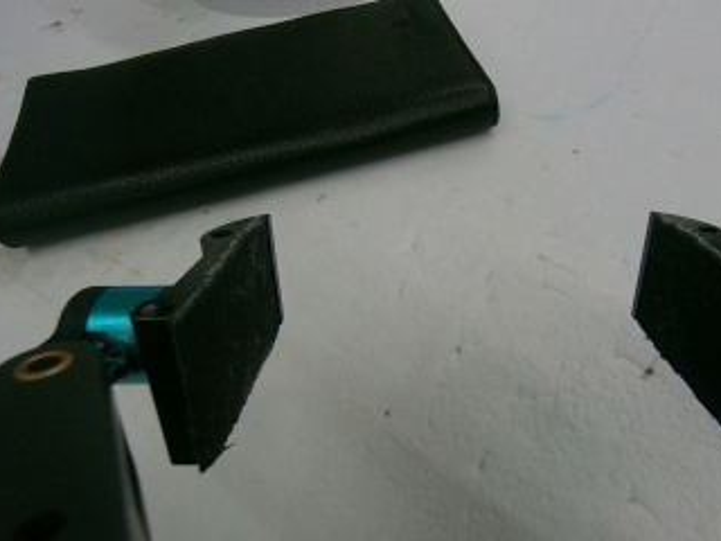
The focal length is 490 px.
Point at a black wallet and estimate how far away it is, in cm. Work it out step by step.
Pixel: (248, 107)
Edge pixels: (0, 168), (471, 54)
Size in the image = √((471 - 0)² + (168 - 54)²) = 485 px
Actual size ≈ 18.1 cm
Depth = focal length · actual size / size in the image = 490 · 18.1 / 485 = 18.3 cm
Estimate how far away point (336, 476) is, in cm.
12.7
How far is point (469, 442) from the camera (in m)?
0.13
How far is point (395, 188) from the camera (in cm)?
18.3
